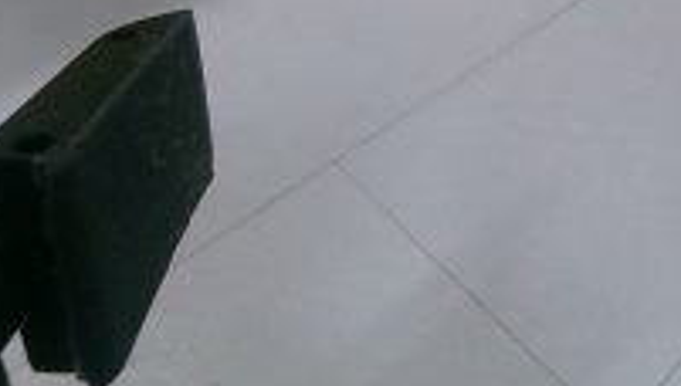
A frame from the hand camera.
Find the distance between the surface at (398, 218) and the camera.
(A) 18.3 cm (B) 11.9 cm (C) 7.8 cm
A
what is distance of the surface at (160, 103) to the camera
(A) 9.8 cm (B) 6.0 cm
A
what depth is the surface at (83, 164) at
(A) 22.1 cm (B) 11.1 cm (C) 15.7 cm (D) 7.8 cm
D
Give me the depth of the surface at (184, 69).
(A) 10.5 cm (B) 22.0 cm (C) 5.0 cm (D) 2.4 cm
A
I need to know which is nearer the camera, the surface at (35, 265) or the surface at (496, 343).
(A) the surface at (496, 343) (B) the surface at (35, 265)
B
At what distance from the camera does the surface at (462, 198) appear?
(A) 11.7 cm (B) 7.3 cm (C) 4.6 cm (D) 18.5 cm
D
What distance is there between the surface at (398, 218) and the surface at (184, 69)?
(A) 4.9 cm (B) 8.9 cm
B
Now find how far the surface at (83, 164) is from the surface at (462, 198).
(A) 6.4 cm (B) 12.1 cm (C) 22.9 cm
B
